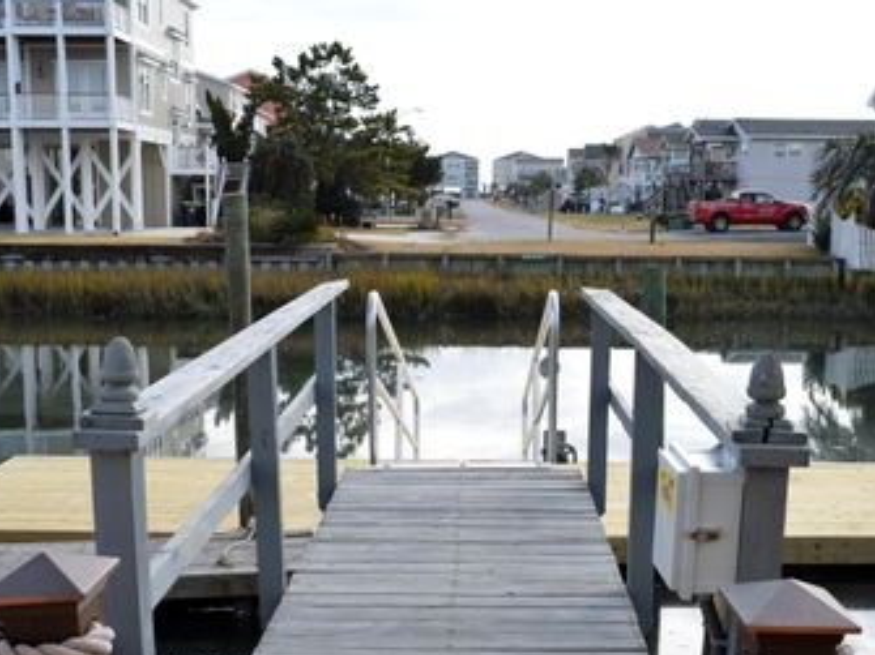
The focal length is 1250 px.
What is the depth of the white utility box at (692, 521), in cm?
282.2
